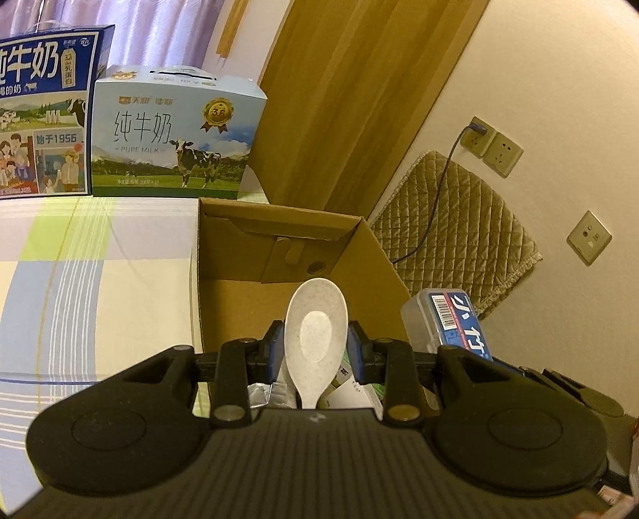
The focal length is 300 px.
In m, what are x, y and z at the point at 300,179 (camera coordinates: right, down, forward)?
(-0.045, -0.196, 0.750)

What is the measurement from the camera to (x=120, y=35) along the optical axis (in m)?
0.76

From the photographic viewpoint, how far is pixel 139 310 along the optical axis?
30.8 centimetres

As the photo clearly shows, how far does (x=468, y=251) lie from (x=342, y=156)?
40.2cm

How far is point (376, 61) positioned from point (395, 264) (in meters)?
0.53

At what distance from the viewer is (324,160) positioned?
2.427ft

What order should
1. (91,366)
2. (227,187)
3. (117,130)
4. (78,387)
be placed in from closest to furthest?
(78,387) → (91,366) → (117,130) → (227,187)

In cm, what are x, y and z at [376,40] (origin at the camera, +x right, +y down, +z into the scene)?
(13.1, -48.1, 53.0)

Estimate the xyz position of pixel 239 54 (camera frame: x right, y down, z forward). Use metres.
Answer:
(-0.205, -0.527, 0.631)

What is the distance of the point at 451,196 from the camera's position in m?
0.68

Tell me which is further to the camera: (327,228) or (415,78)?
(415,78)

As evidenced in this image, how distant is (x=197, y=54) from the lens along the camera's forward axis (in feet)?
3.24

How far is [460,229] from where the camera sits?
658 mm

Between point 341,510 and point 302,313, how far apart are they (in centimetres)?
12.3

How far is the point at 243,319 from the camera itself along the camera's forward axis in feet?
1.19

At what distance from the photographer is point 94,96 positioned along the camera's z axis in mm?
285

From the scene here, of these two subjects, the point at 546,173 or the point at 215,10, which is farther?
the point at 215,10

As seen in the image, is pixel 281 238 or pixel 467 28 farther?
pixel 467 28

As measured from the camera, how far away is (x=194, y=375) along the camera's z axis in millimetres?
87

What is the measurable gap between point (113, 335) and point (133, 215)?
0.701ft

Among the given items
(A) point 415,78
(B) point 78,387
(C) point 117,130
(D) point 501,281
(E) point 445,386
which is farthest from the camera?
(A) point 415,78

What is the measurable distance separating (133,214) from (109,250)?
0.09m

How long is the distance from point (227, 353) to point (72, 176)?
477 mm
